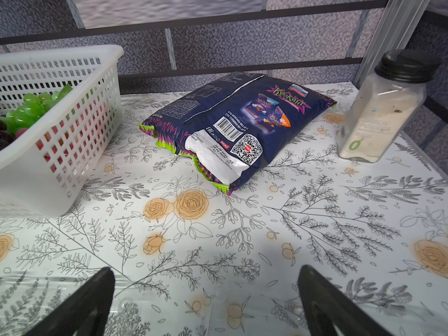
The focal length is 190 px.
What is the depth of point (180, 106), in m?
0.273
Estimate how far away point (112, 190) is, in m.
0.237
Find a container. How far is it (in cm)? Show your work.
Pixel: (392, 93)
Edges: (361, 86), (407, 121)
Apparent size = √((407 − 361)² + (121 − 86)²) = 58 px
True size ≈ 5.9 cm
Depth = focal length × true size / apparent size = 190 × 5.9 / 58 = 19.3 cm
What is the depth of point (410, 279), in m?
0.147
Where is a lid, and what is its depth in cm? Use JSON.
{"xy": [407, 65], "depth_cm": 17.3}
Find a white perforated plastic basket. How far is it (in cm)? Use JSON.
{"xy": [28, 181], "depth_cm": 16.1}
